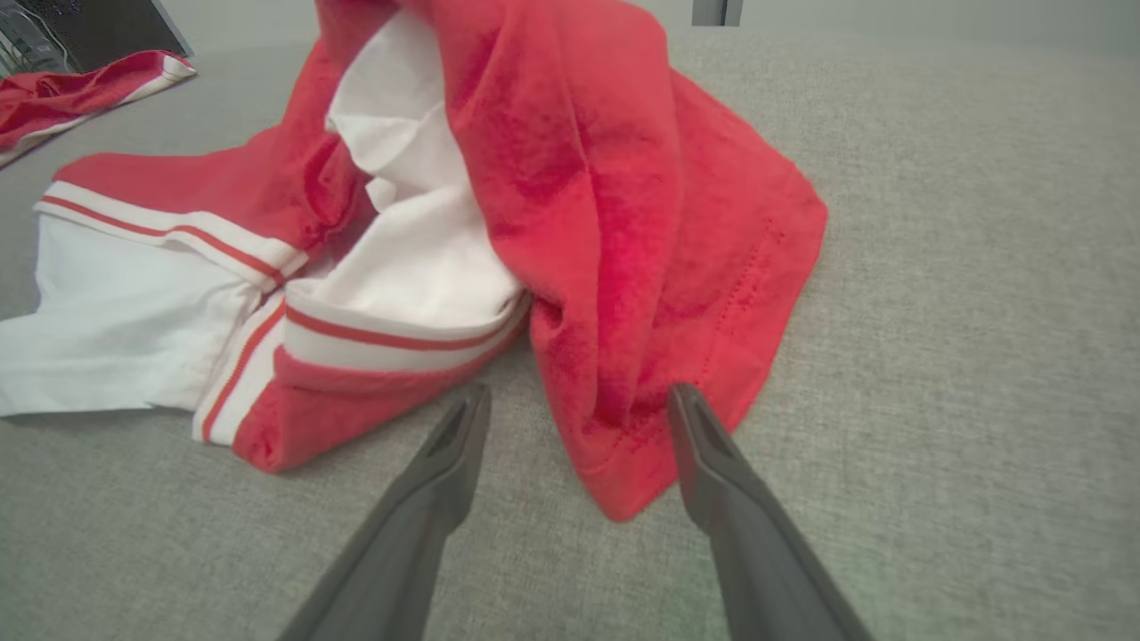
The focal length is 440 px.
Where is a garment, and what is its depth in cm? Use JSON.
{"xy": [564, 181], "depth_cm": 9.8}
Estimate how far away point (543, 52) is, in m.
0.09
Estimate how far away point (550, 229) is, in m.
0.10
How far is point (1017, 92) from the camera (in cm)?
19.8
